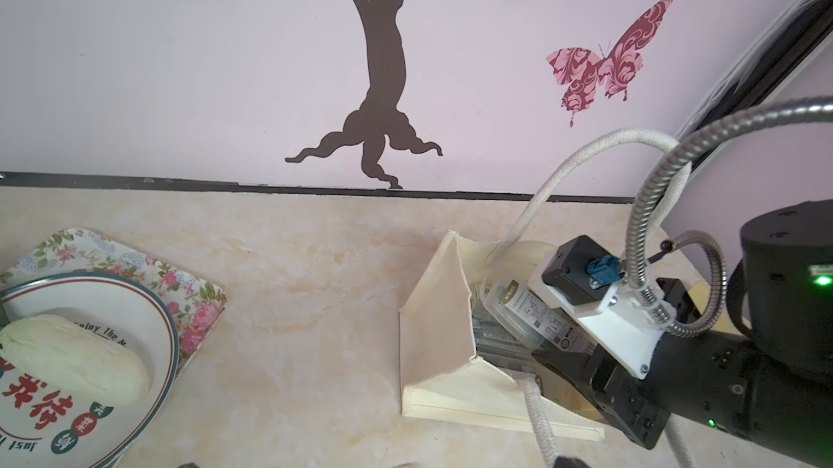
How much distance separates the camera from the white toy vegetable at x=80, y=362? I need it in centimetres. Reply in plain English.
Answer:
From the viewpoint of this photo, the white toy vegetable at x=80, y=362 is 29.8cm away.
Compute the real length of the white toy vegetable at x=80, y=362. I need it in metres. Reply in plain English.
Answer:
The physical length of the white toy vegetable at x=80, y=362 comes to roughly 0.124m.
